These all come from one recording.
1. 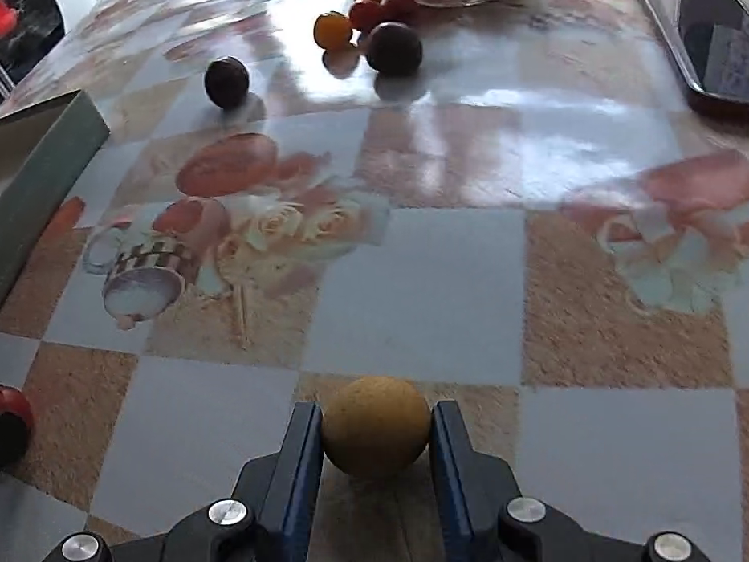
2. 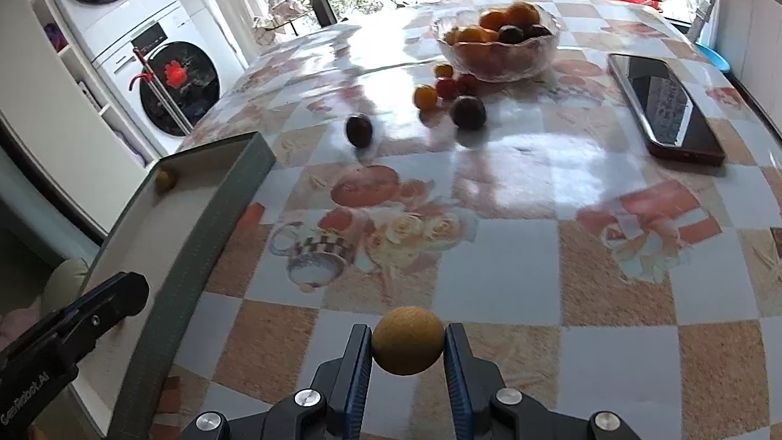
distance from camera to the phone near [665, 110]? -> 8 inches
